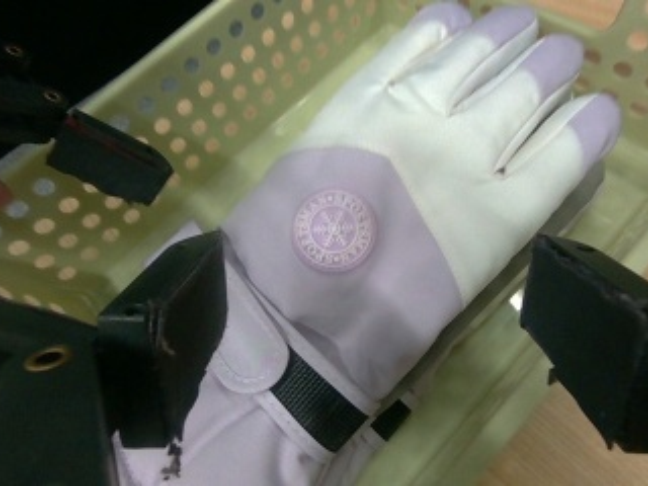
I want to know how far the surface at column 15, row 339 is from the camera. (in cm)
8.7 centimeters
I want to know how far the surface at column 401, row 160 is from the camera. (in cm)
15.9 centimeters
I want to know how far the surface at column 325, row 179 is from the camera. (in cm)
15.9 centimeters
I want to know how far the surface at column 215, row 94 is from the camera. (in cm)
23.8 centimeters
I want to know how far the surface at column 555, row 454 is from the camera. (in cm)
17.4 centimeters
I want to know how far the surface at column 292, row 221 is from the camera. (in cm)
15.7 centimeters
